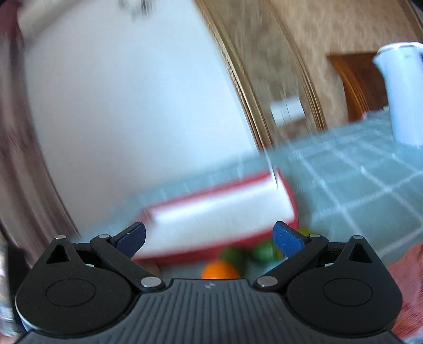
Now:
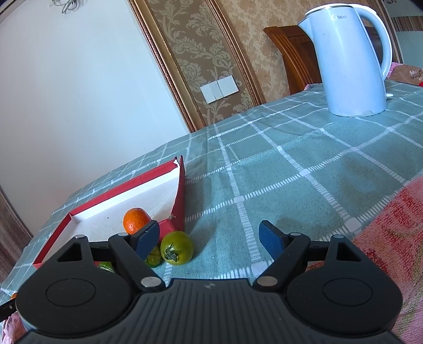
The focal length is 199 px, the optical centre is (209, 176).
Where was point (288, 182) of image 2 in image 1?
[377, 195]
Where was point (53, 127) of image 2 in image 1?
[116, 125]
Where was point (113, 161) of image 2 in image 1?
[177, 168]
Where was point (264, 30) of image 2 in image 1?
[327, 56]
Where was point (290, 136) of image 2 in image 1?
[368, 159]
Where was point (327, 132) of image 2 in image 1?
[397, 157]
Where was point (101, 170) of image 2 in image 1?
[163, 175]
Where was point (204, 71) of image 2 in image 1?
[273, 90]
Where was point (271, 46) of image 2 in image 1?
[332, 73]
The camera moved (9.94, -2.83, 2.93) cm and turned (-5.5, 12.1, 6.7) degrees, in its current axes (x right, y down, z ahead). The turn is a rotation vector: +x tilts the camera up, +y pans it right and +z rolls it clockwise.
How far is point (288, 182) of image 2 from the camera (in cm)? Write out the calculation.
Match in image 1: (377, 195)
Lens distortion: too large to triangulate
Estimated depth: about 22.7 cm
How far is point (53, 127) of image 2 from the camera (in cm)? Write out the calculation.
Match in image 1: (116, 125)
Lens distortion: too large to triangulate
Estimated depth: about 75.7 cm
